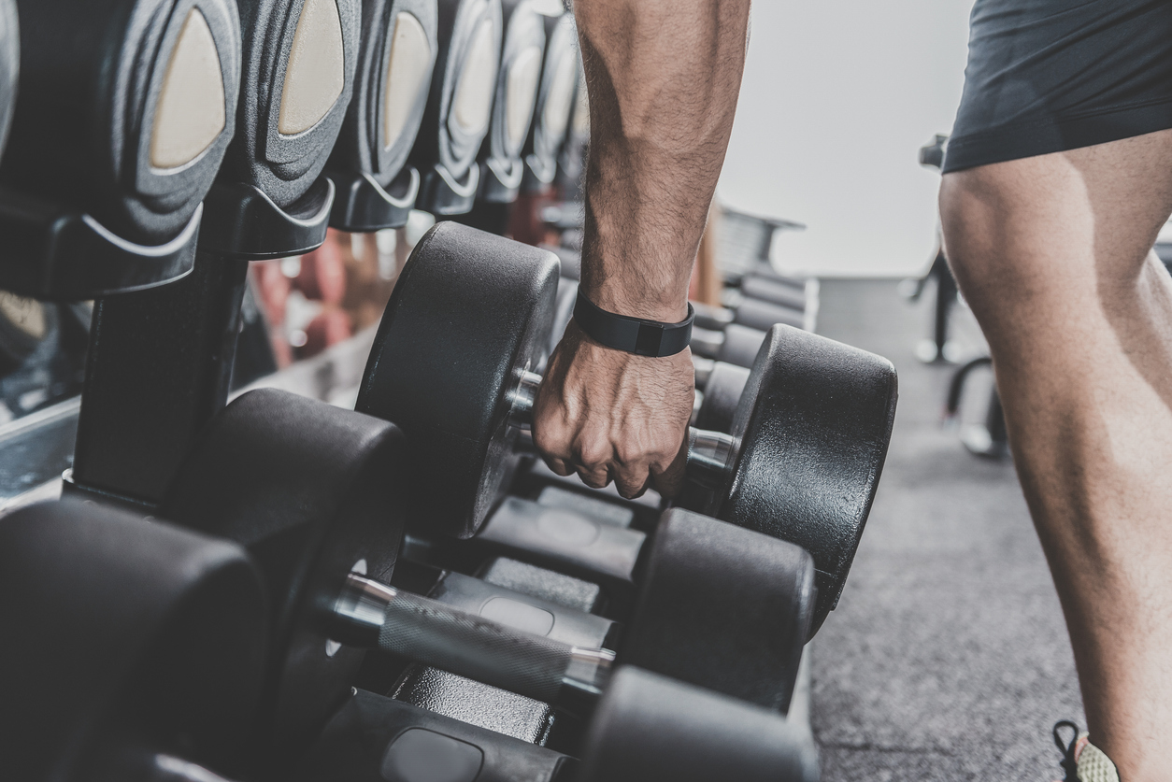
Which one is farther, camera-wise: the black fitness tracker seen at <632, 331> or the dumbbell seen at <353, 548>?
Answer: black fitness tracker
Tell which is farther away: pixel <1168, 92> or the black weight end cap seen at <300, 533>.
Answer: pixel <1168, 92>
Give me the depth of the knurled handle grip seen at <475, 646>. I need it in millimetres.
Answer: 609
